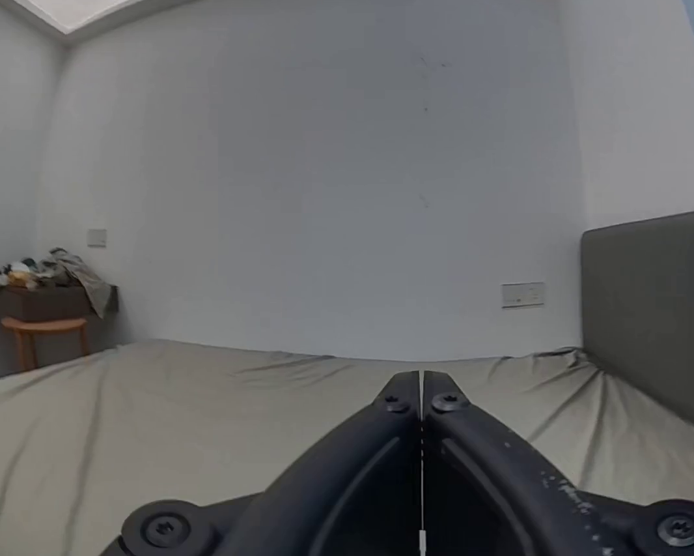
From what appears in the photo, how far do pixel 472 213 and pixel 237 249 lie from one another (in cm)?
103.2

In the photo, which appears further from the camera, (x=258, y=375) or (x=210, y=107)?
(x=210, y=107)

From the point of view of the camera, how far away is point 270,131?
157.5cm

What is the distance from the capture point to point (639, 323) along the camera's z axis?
2.670 feet

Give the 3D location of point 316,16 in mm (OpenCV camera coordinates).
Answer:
(-211, -1245, 1502)

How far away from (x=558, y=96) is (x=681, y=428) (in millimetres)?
1387

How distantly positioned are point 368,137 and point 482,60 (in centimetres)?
62.2

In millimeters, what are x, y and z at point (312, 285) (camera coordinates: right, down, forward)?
(-145, 35, 1571)

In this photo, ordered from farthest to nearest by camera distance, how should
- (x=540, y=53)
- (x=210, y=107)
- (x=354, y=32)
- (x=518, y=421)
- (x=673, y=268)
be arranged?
(x=210, y=107), (x=354, y=32), (x=540, y=53), (x=518, y=421), (x=673, y=268)

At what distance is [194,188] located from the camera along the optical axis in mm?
1677

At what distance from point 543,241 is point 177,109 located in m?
1.88

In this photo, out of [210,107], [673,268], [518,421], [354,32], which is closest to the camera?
[673,268]

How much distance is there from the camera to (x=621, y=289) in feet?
3.02

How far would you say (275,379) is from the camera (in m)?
1.29

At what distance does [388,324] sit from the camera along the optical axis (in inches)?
59.46

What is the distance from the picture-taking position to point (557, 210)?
52.04 inches

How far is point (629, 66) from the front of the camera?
30.69 inches

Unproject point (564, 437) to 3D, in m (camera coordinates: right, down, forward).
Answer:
(0.469, 0.389, 0.703)

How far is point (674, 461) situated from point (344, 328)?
1.25 meters

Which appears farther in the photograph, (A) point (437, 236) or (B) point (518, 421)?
(A) point (437, 236)

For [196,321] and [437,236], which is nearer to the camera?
[437,236]

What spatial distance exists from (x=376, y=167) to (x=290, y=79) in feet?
2.00

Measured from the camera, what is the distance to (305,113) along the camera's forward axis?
153.5 cm
